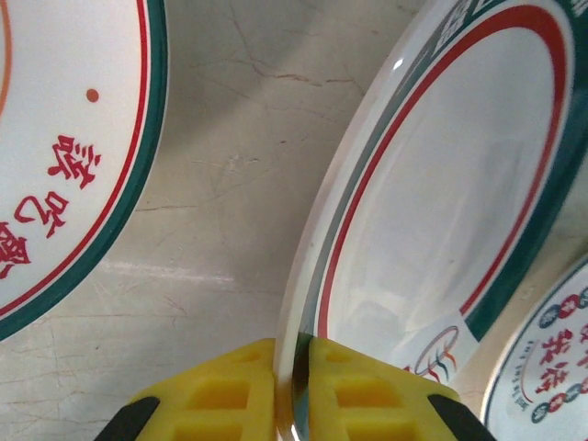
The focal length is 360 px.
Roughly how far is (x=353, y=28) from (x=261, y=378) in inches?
4.31

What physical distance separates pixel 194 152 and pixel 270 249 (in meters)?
0.046

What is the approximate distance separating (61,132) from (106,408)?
104mm

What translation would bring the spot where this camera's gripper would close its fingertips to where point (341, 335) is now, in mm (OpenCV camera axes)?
(20, 10, 50)

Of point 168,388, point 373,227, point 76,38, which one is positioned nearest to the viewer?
point 168,388

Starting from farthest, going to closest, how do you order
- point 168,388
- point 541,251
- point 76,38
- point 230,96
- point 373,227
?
point 541,251 → point 373,227 → point 230,96 → point 76,38 → point 168,388

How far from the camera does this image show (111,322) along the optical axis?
0.413 feet

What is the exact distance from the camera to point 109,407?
0.137 m

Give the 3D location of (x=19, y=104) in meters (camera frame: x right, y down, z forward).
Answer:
(-0.070, -0.031, 0.093)

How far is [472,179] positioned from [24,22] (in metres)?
0.158

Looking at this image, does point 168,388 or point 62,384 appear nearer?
point 168,388

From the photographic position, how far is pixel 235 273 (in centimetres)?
13.5

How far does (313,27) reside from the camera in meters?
0.114

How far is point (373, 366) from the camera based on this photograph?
73 millimetres

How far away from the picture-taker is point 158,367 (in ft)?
0.454

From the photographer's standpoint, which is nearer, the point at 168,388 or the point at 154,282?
the point at 168,388

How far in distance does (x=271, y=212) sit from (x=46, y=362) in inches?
3.68

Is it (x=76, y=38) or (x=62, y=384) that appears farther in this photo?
(x=62, y=384)

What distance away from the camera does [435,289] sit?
0.540ft

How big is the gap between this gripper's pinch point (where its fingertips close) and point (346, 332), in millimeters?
57

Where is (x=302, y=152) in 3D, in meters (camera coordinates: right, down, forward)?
(0.005, -0.025, 0.128)

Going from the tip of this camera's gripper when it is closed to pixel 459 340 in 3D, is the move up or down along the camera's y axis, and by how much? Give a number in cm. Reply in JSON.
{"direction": "down", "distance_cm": 2.6}

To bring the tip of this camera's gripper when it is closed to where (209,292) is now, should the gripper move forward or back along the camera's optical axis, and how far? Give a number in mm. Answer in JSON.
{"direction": "forward", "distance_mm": 42}

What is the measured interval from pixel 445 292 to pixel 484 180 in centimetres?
5.4

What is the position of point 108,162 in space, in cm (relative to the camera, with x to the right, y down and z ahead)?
(-5.0, -1.7, 10.0)

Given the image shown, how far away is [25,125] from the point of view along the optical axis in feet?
0.310

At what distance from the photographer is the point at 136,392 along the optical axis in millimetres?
139
